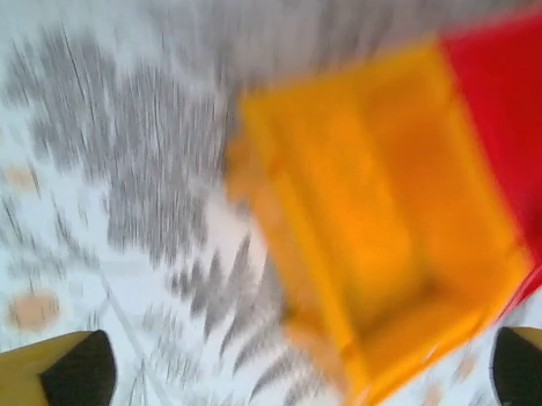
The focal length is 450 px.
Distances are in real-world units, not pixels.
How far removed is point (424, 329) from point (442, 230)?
61 mm

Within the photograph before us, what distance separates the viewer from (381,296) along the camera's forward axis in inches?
11.65

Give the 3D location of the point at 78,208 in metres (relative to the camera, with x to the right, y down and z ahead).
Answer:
(-0.102, 0.003, 0.244)

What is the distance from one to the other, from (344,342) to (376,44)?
221 millimetres

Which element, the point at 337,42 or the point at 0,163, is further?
the point at 337,42

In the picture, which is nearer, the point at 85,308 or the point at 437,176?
the point at 85,308

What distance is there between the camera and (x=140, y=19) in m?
0.27

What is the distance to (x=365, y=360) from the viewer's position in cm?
25.8

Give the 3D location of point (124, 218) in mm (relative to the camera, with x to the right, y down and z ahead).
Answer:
(-80, 8, 251)

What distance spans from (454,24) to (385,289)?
221 mm

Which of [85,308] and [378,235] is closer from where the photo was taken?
[85,308]

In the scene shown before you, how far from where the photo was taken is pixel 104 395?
0.10 m

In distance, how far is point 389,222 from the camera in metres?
0.30

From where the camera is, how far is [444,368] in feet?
1.00

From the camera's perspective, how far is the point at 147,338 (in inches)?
9.73

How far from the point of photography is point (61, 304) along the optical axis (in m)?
0.24

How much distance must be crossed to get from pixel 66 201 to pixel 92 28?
100mm
